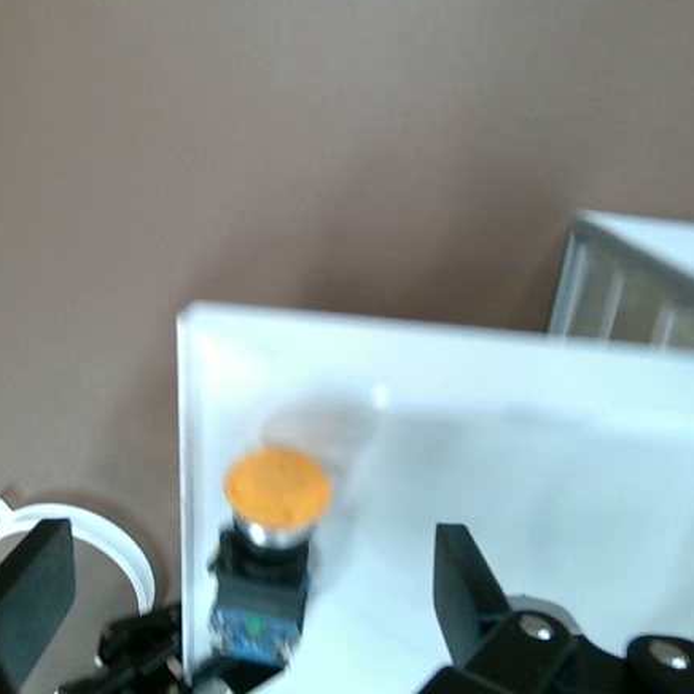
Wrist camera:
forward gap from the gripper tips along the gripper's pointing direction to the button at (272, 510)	2 in
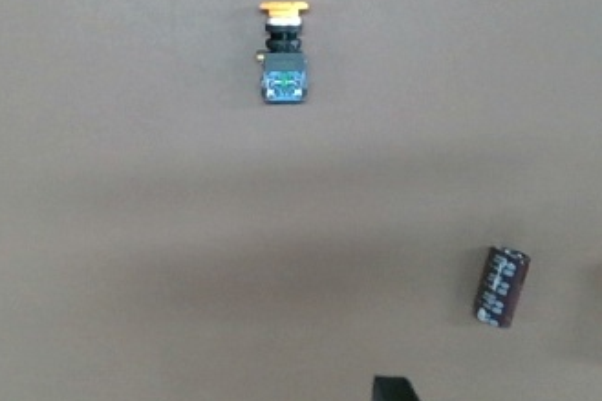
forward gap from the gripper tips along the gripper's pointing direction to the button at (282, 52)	16 in
